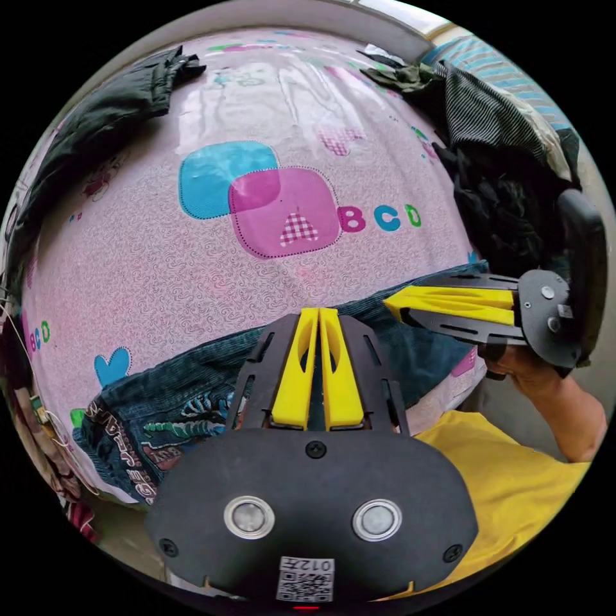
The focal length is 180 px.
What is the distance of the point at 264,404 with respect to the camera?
0.214ft

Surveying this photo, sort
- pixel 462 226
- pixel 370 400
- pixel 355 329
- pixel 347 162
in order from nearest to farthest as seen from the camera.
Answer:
pixel 370 400 < pixel 355 329 < pixel 347 162 < pixel 462 226

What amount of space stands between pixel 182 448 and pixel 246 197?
12.04 inches

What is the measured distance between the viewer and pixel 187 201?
0.532 ft

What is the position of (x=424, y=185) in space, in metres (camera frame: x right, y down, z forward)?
(0.224, -0.253, 0.261)

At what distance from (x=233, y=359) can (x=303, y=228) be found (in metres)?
0.165

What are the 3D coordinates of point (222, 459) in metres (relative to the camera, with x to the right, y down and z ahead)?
(-0.028, 0.046, 0.042)

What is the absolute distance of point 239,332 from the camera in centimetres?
18.7

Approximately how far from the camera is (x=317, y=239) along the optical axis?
0.209m

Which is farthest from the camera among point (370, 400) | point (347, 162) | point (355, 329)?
point (347, 162)

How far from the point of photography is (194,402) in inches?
5.72

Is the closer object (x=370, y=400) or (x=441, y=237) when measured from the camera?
(x=370, y=400)

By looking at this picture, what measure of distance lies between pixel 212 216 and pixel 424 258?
312 mm

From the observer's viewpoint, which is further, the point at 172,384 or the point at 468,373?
the point at 468,373

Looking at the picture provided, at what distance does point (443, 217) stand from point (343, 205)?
23.3 centimetres

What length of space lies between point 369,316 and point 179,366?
21.3 cm

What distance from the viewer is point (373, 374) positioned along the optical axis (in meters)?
0.077

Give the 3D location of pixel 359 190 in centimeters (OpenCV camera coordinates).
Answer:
(7.0, -17.9, 22.1)

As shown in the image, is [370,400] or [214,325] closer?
[370,400]

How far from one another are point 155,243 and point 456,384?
0.574 meters

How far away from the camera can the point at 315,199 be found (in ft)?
0.674

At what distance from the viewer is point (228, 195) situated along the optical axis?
176 mm

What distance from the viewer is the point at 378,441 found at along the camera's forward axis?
4.8 cm
